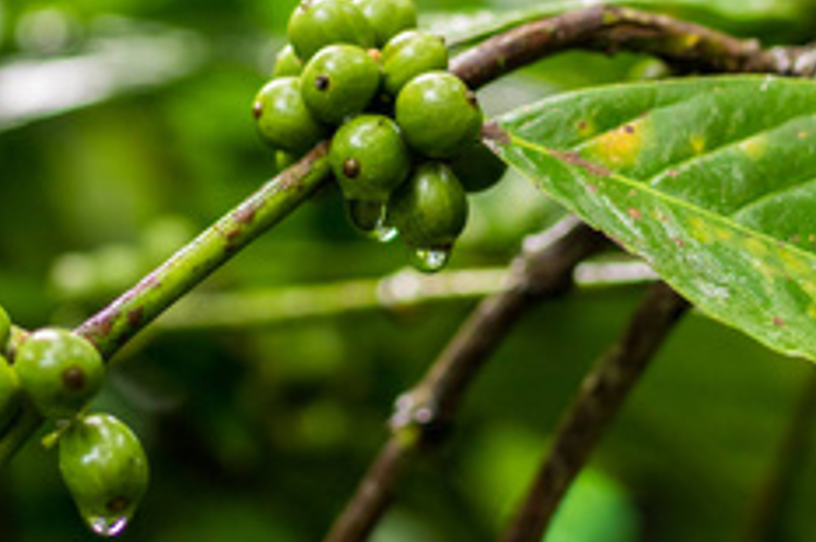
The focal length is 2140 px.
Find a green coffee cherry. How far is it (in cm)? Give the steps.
Position in the image: (103, 470)
Edge pixels: (89, 414), (117, 533)
Apparent size = sqrt((117 - 89)**2 + (533 - 414)**2) = 122 px
Actual size ~ 1.5 cm
Distance = focal length * actual size / apparent size = 2140 * 1.5 / 122 = 26.3 cm
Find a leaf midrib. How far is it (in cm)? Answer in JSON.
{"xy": [814, 260], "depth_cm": 27.6}
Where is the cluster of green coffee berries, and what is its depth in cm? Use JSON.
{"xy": [379, 117], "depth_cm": 26.6}
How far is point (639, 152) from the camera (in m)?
0.28
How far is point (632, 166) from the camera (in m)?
0.28
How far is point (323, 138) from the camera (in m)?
0.27
